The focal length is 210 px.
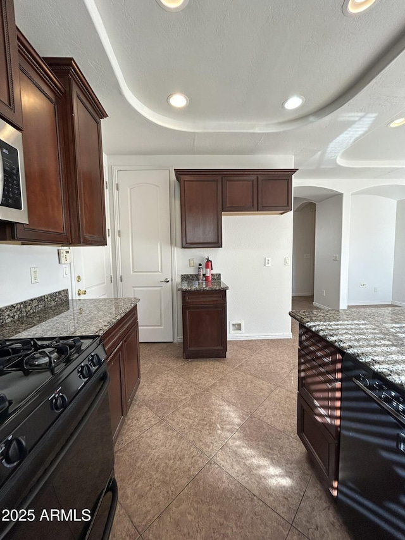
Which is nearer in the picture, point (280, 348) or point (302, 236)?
point (280, 348)

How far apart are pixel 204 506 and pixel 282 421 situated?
0.81 metres

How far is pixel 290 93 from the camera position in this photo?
74.0 inches

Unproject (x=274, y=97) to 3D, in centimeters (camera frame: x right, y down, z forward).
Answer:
(65, -155, 192)

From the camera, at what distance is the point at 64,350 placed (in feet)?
2.96

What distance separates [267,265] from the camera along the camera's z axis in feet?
10.1

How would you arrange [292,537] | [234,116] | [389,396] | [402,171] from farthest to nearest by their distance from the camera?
[402,171] → [234,116] → [292,537] → [389,396]

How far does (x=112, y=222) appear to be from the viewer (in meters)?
2.91

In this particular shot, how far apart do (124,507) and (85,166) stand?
2067mm

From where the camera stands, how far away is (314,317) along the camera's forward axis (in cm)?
125

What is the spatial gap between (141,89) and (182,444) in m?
2.78

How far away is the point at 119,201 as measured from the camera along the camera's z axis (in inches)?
114

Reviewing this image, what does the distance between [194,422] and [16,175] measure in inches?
75.1

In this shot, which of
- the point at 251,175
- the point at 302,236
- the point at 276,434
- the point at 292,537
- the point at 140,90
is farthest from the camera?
the point at 302,236

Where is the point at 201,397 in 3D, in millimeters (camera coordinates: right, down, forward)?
(-9, 1155, 1934)

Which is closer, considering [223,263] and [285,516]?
[285,516]

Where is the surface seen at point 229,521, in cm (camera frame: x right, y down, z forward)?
(13, 124, 105)

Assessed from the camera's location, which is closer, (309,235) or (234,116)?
(234,116)

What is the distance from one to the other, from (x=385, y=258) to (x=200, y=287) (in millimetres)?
4831

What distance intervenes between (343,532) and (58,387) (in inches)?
57.1

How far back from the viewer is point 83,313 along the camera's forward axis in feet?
5.03

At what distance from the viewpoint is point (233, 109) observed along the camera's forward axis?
6.88 feet

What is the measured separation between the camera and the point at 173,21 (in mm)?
1284
